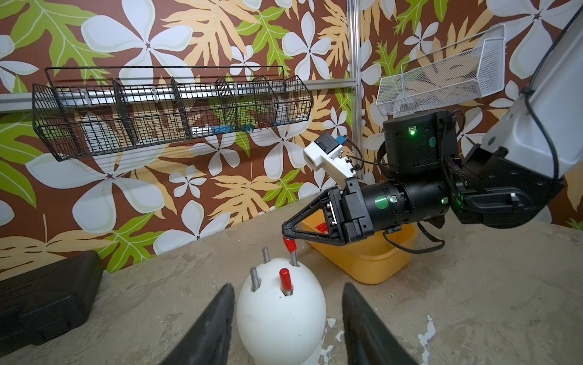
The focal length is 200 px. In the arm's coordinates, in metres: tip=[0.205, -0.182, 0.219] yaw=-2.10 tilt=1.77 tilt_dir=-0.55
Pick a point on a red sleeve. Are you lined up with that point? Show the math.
Red sleeve: pixel (284, 279)
Spot straight below the gripper: below the image
Offset right in the image ≈ -0.014 m
Offset up in the image ≈ 0.116 m
Image right, in the arm's axes = (cos(yaw), sin(yaw)) = (cos(-2.10), sin(-2.10)) = (-0.505, -0.863)
Image up, in the arm's axes = (-sin(yaw), cos(yaw)) = (0.863, -0.505)
Move = offset right × image right + offset up × image up = -0.014 × (-0.505, -0.863) + 0.116 × (0.863, -0.505) = (0.107, -0.046) m
New position = tip + move = (0.205, -0.182) + (0.107, -0.046) = (0.312, -0.228) m
Distance to move = √(0.107² + (-0.046)²) = 0.116 m
Lined up (within 0.02 m)? 0.116 ≥ 0.02, so no
